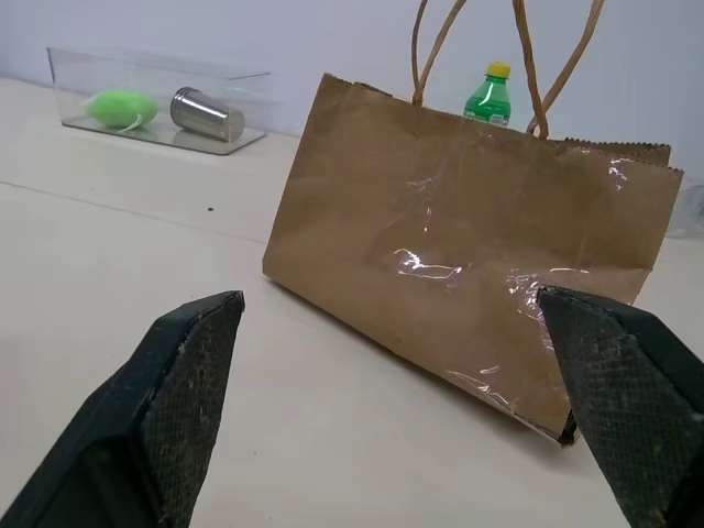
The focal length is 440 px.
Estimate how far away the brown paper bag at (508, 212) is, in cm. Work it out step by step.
Real size ≈ 20.7 cm
Endpoints: (307, 121), (648, 275)
Size in pixels = √((648 - 307)² + (275 - 121)²) = 374 px
Depth = focal length · real size / size in pixels = 440 · 20.7 / 374 = 24.4 cm
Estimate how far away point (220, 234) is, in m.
0.36
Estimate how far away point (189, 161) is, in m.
0.53
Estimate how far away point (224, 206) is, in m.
0.42
